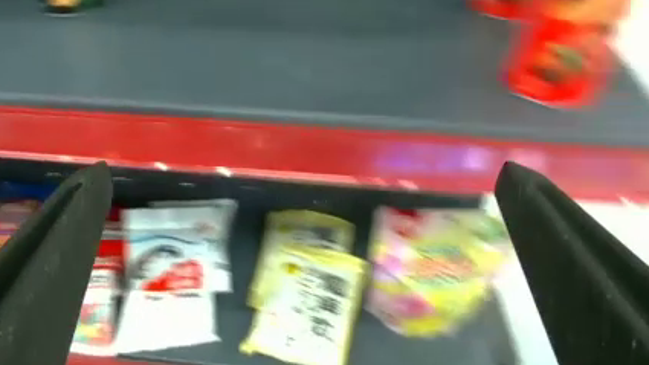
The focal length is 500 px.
Operator: The surface at (471, 303): less than 400 millimetres from camera?
Robot: No
Operator: The surface at (158, 261): less than 1100 millimetres from camera?
Robot: Yes
Operator: The surface at (251, 327): less than 280 millimetres from camera?
Robot: No
Operator: The surface at (197, 135): less than 600 millimetres from camera?
Robot: Yes
Operator: The surface at (425, 216): less than 300 millimetres from camera?
Robot: No
Operator: The surface at (187, 307): less than 1500 millimetres from camera?
Robot: Yes
Operator: Is the surface at (156, 40) less than 1000 millimetres out from the lens?
Robot: Yes
